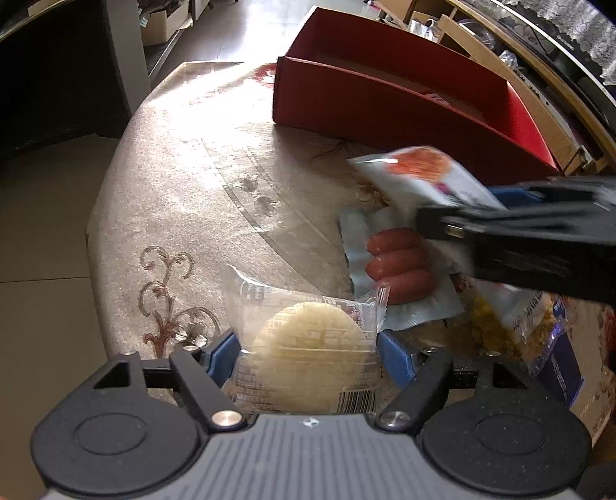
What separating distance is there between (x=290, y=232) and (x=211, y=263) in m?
0.06

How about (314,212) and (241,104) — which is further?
(241,104)

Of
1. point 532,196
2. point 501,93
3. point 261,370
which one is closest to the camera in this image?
point 261,370

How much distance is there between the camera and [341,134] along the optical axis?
0.22 meters

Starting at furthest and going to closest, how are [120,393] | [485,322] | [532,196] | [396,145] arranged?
[396,145], [485,322], [532,196], [120,393]

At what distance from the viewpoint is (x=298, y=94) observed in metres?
0.19

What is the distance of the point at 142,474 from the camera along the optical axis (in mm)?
37

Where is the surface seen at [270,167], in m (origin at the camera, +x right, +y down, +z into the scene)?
(-0.031, -0.075, 0.202)

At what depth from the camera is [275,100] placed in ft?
0.64

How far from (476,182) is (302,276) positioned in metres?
0.12

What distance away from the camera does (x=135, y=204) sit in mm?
173

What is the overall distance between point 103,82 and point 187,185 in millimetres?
328

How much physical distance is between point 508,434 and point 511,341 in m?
0.14

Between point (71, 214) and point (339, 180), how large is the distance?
1.613 feet

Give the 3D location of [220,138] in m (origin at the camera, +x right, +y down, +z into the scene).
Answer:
(-0.073, -0.104, 0.205)

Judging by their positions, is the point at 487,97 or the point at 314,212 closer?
the point at 314,212

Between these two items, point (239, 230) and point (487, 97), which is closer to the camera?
point (239, 230)

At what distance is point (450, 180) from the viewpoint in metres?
0.15

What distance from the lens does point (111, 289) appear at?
15.1 centimetres

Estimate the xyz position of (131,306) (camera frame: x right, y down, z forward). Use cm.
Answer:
(-11.0, 2.3, 14.9)

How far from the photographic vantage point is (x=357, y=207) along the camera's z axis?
20.2cm

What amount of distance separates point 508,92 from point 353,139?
0.838 feet

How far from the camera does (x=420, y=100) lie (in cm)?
17.3
